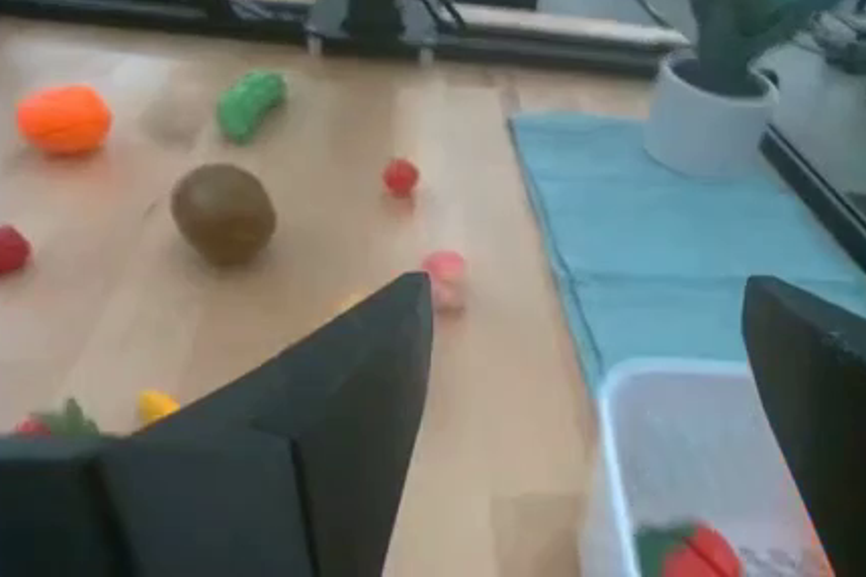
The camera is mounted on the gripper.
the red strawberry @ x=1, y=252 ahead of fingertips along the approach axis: 21 centimetres.
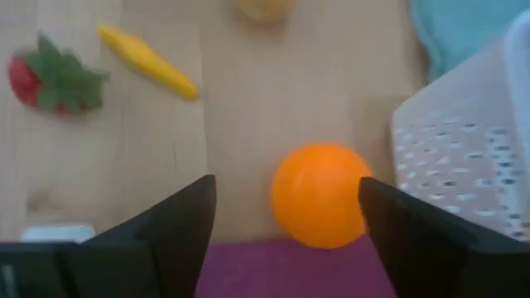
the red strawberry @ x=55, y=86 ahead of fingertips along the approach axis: 4 centimetres.
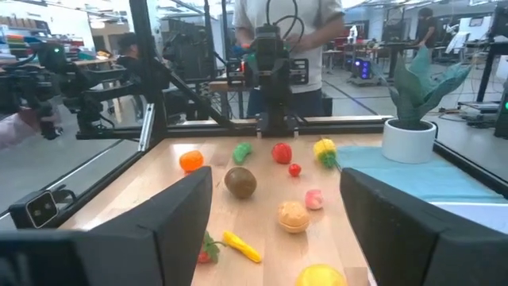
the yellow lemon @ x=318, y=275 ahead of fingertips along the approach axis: 9 centimetres.
